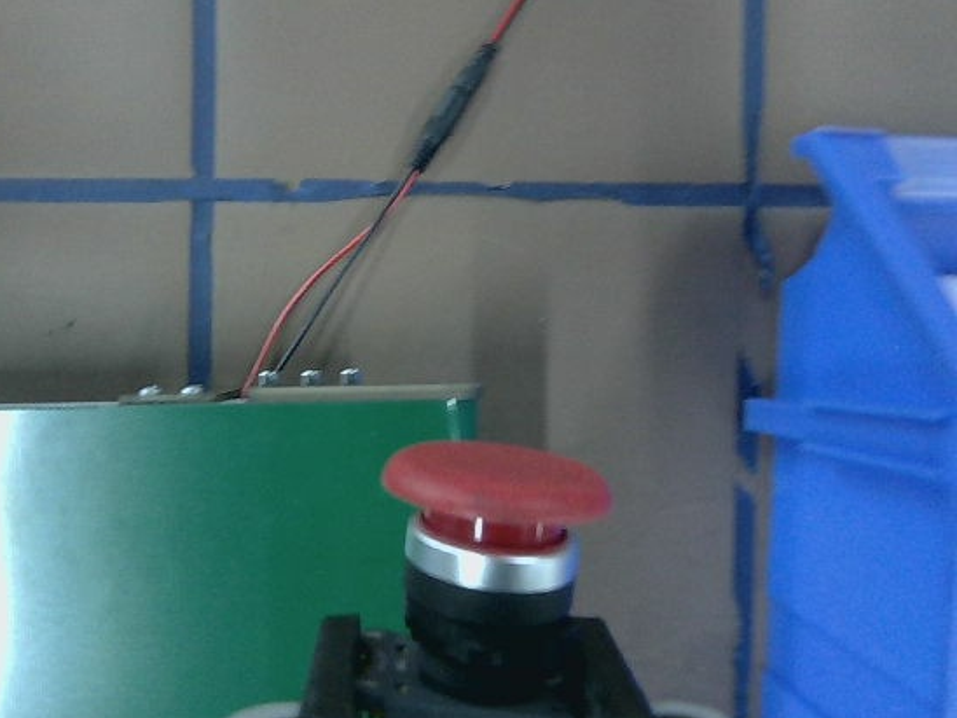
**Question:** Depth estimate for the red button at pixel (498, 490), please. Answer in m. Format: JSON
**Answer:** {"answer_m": 0.14}

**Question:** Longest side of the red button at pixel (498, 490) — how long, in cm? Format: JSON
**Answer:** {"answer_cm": 4}

